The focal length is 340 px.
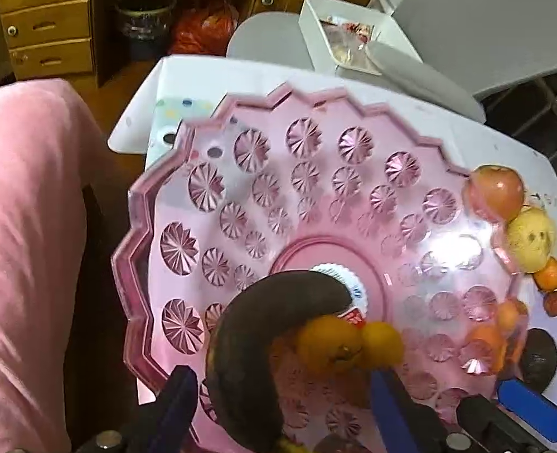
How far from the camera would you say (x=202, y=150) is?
199 mm

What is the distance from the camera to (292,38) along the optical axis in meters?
0.729

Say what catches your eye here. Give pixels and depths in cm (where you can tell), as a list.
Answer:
- wooden desk [47,3]
- pink blanket [3,243]: 31.3 cm
- blackened banana [260,349]: 16.2 cm
- grey chair [505,20]
- pink cut-glass plate [282,159]

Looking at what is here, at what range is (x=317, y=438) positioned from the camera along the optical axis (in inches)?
6.53

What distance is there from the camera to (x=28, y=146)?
367 millimetres

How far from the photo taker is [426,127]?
383 mm

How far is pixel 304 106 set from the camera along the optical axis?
9.34 inches

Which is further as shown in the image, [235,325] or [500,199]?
[500,199]

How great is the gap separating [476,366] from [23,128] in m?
0.580

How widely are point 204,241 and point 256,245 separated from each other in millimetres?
45

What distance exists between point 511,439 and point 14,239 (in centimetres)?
48.4

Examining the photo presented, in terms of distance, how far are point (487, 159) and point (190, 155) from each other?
402 millimetres

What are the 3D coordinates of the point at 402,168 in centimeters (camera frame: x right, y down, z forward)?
(9.9, -4.9, 26.5)

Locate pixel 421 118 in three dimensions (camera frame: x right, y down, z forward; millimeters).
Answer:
(175, -140, 389)

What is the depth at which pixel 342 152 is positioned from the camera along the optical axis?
25.9cm

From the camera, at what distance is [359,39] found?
0.695 meters

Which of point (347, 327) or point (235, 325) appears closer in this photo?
point (235, 325)

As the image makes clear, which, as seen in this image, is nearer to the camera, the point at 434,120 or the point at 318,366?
the point at 318,366
